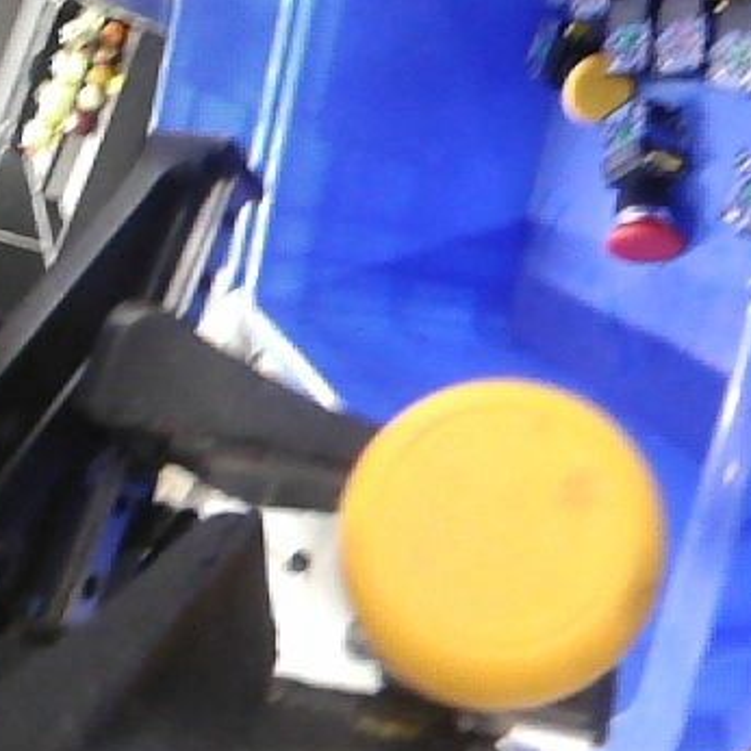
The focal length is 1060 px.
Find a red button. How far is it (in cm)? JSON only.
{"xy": [650, 239], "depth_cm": 51.2}
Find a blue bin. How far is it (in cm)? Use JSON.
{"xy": [424, 250], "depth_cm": 63.1}
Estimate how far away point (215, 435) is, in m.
0.181
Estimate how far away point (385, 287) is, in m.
0.625
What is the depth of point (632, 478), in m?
0.135
